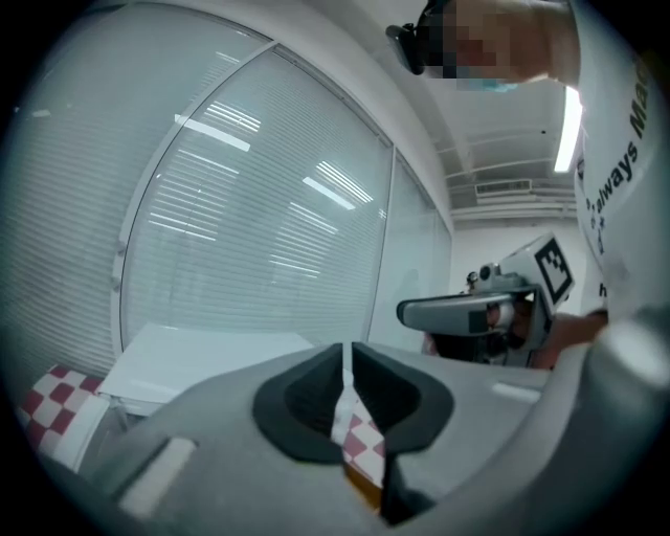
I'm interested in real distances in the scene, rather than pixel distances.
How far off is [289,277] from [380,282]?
2.140 ft

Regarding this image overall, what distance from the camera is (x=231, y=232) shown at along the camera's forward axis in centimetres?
46.0

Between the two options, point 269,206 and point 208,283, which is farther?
point 269,206

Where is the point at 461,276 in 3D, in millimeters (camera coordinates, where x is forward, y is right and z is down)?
(2716, 2449, 224)

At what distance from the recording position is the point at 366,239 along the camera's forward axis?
3.078 feet

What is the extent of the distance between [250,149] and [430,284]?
7.050 feet

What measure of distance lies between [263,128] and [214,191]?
34.3 cm

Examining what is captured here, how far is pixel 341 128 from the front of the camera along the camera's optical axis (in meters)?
0.77

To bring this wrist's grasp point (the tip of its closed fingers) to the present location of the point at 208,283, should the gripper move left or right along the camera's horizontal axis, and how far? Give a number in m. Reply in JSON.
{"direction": "left", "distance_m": 0.419}

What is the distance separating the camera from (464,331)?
0.11 metres

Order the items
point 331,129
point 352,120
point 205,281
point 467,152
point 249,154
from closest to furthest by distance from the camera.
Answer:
point 205,281
point 249,154
point 331,129
point 352,120
point 467,152

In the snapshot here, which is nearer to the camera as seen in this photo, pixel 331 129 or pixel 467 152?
pixel 331 129

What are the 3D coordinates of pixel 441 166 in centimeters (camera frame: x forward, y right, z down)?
(233.7, 188.1, -183.3)

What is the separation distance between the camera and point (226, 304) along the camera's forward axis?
0.45 m

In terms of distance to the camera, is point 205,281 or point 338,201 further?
point 338,201

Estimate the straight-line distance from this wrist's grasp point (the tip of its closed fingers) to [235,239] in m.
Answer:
0.53

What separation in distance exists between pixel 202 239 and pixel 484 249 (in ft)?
13.11

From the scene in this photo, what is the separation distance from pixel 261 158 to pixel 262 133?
0.12 m

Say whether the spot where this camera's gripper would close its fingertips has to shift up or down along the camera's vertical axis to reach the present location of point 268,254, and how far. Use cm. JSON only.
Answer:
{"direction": "up", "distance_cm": 9.4}

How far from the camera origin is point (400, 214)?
123.9cm

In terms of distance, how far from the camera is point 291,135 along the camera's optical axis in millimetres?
573

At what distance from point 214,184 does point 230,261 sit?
0.866 ft

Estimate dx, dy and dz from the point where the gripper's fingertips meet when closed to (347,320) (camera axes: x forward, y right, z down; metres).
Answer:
(0.731, 0.034, 0.251)

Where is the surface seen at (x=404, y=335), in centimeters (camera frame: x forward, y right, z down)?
(137.4, 62.2, 66.8)

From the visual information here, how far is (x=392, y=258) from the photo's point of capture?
1.15 m

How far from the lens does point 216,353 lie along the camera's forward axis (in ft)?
1.03

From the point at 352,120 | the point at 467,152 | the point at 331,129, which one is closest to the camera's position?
the point at 331,129
